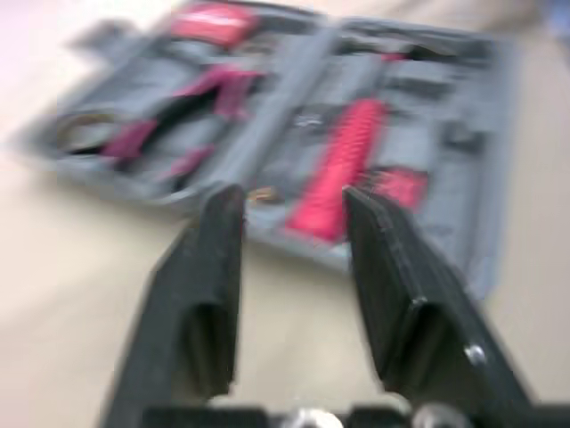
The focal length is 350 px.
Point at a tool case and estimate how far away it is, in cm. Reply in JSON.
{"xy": [426, 120], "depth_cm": 19.8}
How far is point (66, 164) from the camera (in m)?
0.19
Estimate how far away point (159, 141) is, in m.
0.20
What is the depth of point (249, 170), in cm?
18.0
